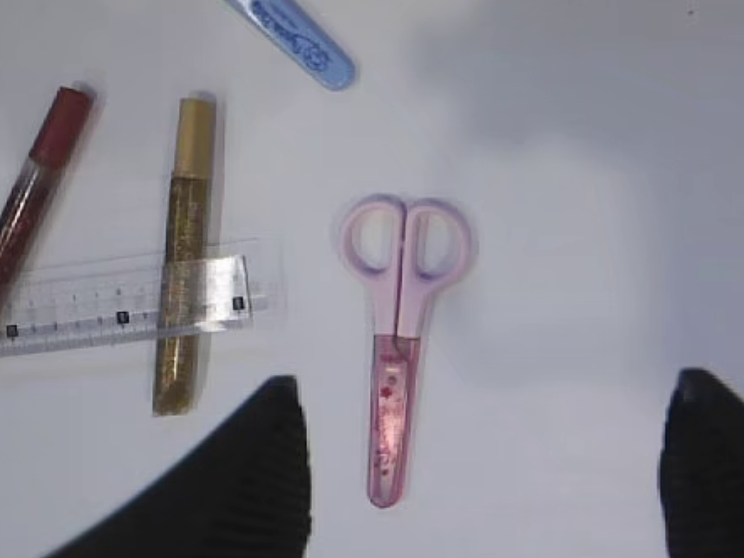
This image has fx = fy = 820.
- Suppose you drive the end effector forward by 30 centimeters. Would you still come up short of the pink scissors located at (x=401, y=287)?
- No
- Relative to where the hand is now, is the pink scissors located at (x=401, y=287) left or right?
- Left
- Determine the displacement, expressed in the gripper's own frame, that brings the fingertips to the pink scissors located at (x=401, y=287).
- Left by 2.8 centimeters / down by 8.7 centimeters / forward by 19.0 centimeters
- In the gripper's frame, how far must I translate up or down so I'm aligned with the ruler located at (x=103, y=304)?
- Down by 10.0 centimeters
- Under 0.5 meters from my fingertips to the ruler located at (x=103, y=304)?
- Yes
